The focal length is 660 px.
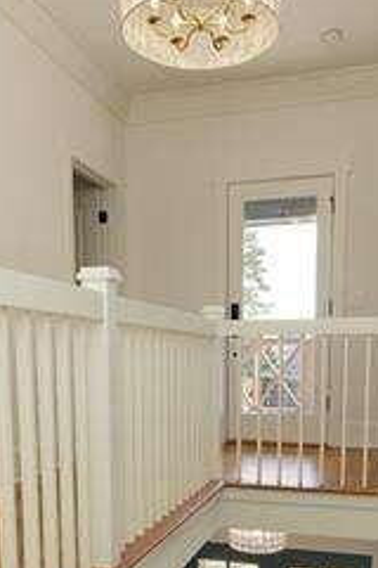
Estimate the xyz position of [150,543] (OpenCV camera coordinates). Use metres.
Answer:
(-0.15, 0.98, 2.36)

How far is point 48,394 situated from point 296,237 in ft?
11.8

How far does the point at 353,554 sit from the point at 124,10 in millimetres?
3855

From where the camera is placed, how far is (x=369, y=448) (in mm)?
4664

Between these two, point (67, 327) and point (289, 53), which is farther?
point (289, 53)

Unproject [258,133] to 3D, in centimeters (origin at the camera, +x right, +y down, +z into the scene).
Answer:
(52, -105, 527)

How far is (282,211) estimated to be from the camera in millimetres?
5198

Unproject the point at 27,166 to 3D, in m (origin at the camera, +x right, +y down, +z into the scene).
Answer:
(-0.92, -0.62, 3.97)

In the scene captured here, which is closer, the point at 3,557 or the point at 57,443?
the point at 3,557

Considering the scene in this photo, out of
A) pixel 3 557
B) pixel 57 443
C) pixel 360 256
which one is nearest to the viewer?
pixel 3 557

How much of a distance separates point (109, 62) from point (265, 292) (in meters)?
1.90

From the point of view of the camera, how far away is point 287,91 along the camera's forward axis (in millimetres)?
5155

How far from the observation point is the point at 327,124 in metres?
5.10

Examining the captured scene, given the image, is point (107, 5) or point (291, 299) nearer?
point (107, 5)

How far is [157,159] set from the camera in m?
5.49

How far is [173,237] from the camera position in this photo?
17.7 ft

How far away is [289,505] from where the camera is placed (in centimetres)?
341

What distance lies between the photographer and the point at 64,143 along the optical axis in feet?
14.7

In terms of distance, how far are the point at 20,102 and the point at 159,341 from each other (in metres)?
1.90

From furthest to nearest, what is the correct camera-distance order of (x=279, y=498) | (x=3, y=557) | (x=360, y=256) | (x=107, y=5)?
(x=360, y=256) > (x=107, y=5) > (x=279, y=498) > (x=3, y=557)

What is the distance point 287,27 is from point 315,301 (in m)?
1.77

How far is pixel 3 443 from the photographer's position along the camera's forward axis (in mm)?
1565

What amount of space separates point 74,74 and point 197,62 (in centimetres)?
188
